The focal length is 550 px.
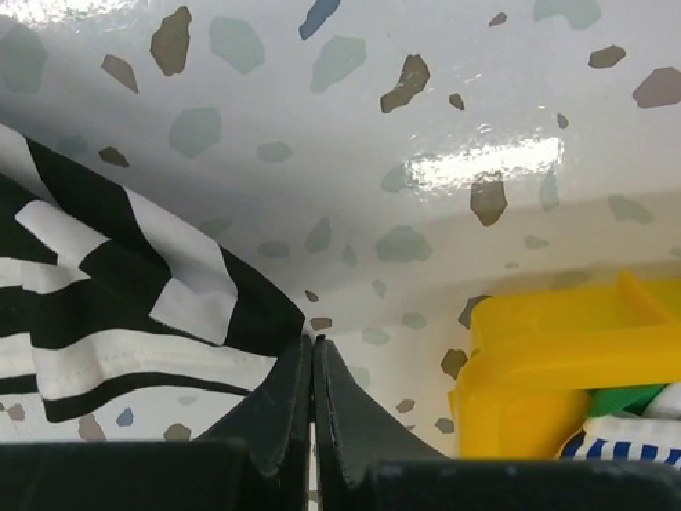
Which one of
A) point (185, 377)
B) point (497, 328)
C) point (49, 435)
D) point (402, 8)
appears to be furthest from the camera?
point (49, 435)

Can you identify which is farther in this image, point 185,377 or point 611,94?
point 185,377

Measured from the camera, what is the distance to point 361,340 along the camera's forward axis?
214mm

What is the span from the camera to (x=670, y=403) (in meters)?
0.206

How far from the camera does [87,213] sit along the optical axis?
165 mm

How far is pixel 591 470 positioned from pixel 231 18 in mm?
166

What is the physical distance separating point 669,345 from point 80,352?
7.18 inches

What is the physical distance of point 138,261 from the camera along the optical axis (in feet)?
0.527

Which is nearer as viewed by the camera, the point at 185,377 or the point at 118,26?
the point at 118,26

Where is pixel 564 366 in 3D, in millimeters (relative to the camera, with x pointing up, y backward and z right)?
(-29, -144, 59)

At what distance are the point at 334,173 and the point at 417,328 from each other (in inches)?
2.72

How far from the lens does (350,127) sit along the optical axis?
0.592ft

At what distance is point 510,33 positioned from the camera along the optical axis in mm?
169

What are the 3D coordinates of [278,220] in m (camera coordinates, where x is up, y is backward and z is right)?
(0.012, -0.194, -0.022)

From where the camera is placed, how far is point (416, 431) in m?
0.233

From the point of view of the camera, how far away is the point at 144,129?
0.181 m

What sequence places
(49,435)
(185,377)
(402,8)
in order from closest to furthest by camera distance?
1. (402,8)
2. (185,377)
3. (49,435)

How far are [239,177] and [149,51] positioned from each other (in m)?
0.048

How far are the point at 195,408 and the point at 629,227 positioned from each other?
0.184 meters

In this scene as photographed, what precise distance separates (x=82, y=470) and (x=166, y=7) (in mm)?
165

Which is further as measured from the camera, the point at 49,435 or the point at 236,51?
the point at 49,435

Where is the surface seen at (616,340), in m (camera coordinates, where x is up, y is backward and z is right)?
(-0.023, -0.145, 0.073)

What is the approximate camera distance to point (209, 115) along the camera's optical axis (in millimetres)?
179
